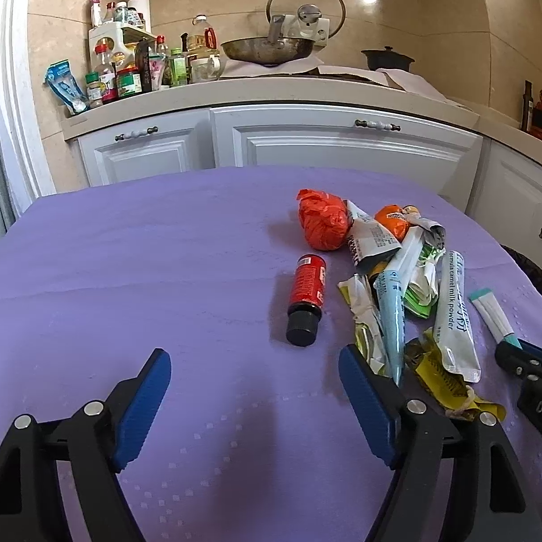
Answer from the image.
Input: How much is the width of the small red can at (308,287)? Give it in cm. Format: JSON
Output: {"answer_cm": 2.2}
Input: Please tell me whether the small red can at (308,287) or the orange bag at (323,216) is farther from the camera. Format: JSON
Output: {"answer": "orange bag"}
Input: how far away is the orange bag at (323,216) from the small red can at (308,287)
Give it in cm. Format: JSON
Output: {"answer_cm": 7.9}
